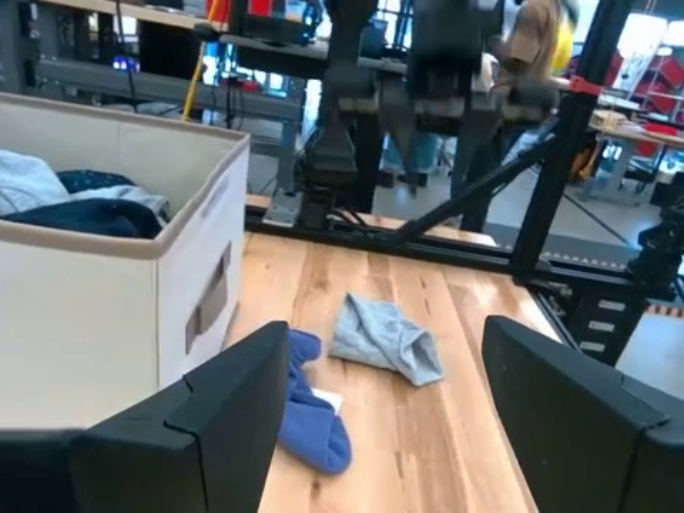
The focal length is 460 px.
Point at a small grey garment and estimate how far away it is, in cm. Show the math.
Location: (386, 342)
Edges: (337, 320), (439, 356)
Span in pixels = sqrt((439 - 337)^2 + (356 - 320)^2) = 108 px
True span ≈ 12.6 cm
Distance = focal length * true span / span in pixels = 460 * 12.6 / 108 = 53.7 cm
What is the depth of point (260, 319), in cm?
57.7
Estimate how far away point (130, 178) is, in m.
0.483
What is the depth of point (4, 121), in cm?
46.9
